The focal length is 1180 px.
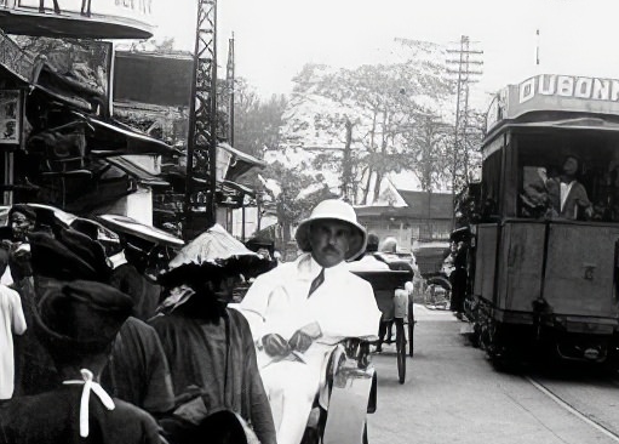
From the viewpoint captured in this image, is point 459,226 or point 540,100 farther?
point 459,226

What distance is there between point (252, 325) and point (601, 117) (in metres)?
10.8

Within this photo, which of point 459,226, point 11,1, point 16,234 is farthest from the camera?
point 459,226

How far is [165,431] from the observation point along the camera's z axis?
3.56m

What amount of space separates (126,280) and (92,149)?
338 inches

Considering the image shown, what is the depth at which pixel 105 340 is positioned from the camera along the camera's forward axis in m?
3.17

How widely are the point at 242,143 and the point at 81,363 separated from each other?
50780 mm

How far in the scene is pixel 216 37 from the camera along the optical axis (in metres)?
19.9

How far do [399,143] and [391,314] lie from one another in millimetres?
43614

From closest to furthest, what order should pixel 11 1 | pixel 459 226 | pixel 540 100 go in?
pixel 11 1, pixel 540 100, pixel 459 226

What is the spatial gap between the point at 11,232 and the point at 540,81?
787 cm

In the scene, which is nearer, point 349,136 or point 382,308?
point 382,308

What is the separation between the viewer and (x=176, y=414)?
3757mm

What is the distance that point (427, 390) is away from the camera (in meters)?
14.0

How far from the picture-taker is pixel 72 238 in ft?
12.0

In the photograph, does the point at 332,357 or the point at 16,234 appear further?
the point at 16,234

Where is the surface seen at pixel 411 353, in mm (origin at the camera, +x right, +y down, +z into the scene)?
(1456, 1881, 16740)

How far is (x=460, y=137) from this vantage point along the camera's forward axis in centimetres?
5335

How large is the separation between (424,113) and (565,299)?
3890 cm

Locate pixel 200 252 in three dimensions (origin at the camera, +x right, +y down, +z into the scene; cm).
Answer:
(-46, 13, 501)

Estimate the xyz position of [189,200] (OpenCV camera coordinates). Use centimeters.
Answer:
(-233, -40, 2301)

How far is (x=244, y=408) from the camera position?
4746 mm

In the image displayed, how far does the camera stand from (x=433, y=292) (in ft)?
127
